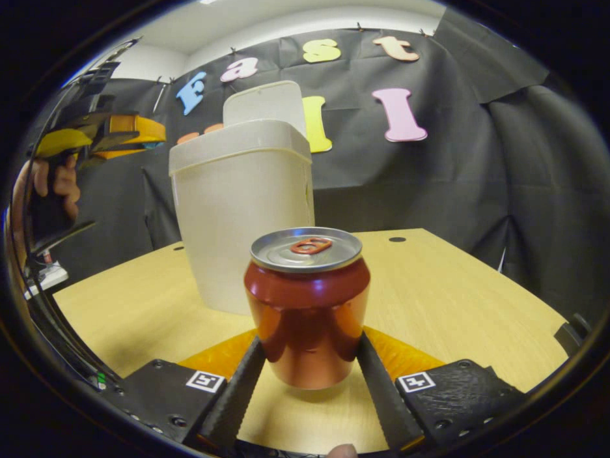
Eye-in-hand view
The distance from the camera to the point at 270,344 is 10cm.
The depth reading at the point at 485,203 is 60cm.
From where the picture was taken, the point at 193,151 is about 24cm away.
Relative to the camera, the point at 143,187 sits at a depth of 95cm.
